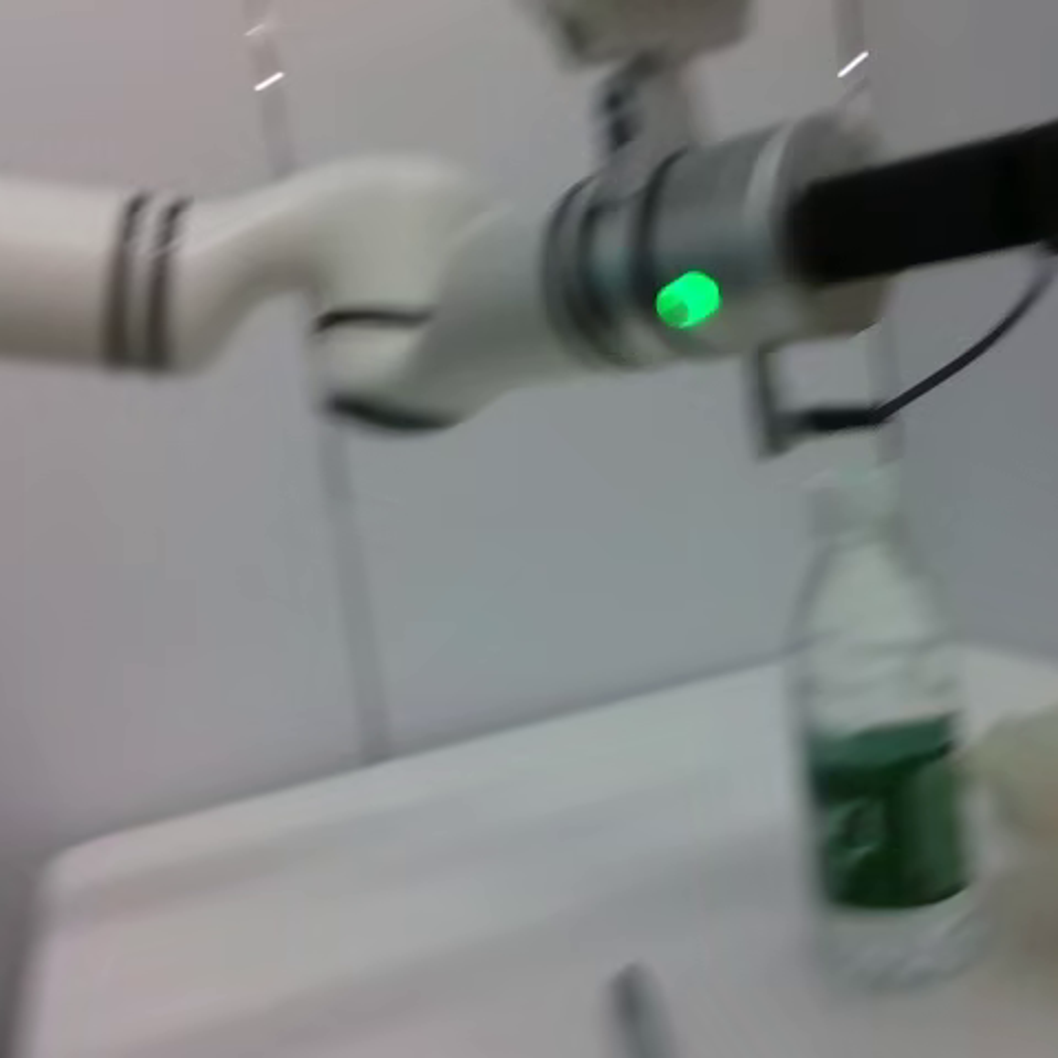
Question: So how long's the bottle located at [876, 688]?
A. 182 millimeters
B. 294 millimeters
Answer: A

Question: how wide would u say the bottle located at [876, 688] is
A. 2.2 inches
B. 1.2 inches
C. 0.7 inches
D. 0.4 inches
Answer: A

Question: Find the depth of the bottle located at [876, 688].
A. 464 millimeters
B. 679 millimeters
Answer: A

